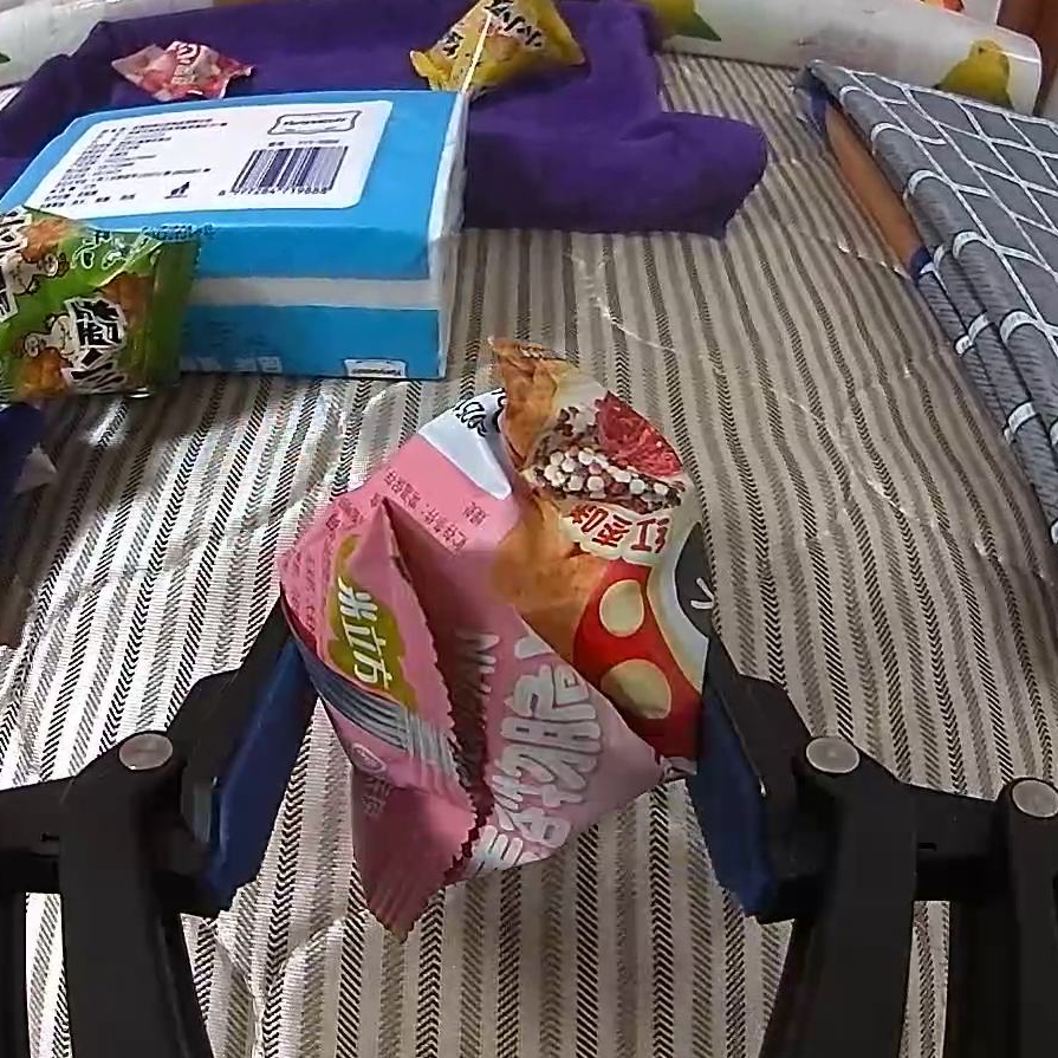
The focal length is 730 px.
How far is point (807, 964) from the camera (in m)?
0.05
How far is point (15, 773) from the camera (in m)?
0.14
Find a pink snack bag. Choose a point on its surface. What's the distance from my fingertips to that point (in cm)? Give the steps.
Where the fingertips would meet: at (496, 627), depth ≈ 12.9 cm
Pink snack bag: at (505, 669), depth ≈ 8.5 cm
Forward = object depth − fingertip depth = 8.5 − 12.9 = -4.4 cm
Right of the fingertips ≈ 0.1 cm
Down from the fingertips ≈ -0.7 cm
Total distance = √(forward² + right² + down²) = √((-4.4)² + 0.1² + (-0.7)²) = 4.5 cm
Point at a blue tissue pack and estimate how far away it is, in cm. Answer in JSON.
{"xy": [320, 200], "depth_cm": 18.2}
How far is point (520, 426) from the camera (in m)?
0.10
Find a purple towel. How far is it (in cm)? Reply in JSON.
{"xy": [583, 147], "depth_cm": 25.0}
